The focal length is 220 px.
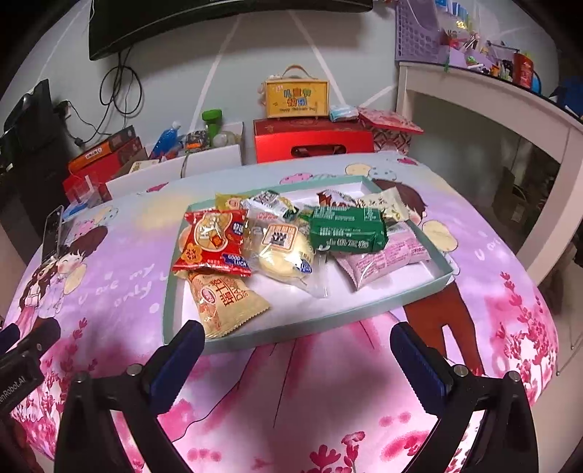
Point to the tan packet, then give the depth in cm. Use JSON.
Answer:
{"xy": [226, 300], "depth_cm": 18.5}

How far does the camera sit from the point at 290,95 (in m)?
0.568

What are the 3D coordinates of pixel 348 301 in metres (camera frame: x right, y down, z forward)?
(0.052, 0.044, 0.213)

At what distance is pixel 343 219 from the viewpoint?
0.688 ft

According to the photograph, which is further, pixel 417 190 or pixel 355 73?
pixel 355 73

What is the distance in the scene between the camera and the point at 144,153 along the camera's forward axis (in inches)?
25.57

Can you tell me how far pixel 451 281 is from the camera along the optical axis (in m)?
0.215

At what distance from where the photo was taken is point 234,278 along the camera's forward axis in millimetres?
209

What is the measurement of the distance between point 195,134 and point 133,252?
1.785 ft

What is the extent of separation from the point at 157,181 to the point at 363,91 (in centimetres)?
77.6

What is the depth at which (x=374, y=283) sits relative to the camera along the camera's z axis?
0.740ft

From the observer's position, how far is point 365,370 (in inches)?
6.45

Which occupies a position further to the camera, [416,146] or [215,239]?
[416,146]

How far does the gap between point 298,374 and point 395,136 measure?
2.440 ft

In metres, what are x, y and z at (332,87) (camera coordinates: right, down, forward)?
(0.134, -0.619, 0.641)

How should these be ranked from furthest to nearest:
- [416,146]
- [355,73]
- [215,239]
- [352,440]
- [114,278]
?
[416,146] > [355,73] > [114,278] > [215,239] > [352,440]

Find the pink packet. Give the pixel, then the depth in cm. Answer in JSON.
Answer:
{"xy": [383, 260], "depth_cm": 20.9}

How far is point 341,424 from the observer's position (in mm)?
134

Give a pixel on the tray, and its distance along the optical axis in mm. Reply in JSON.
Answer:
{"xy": [401, 297], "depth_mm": 187}

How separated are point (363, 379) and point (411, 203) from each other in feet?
0.924
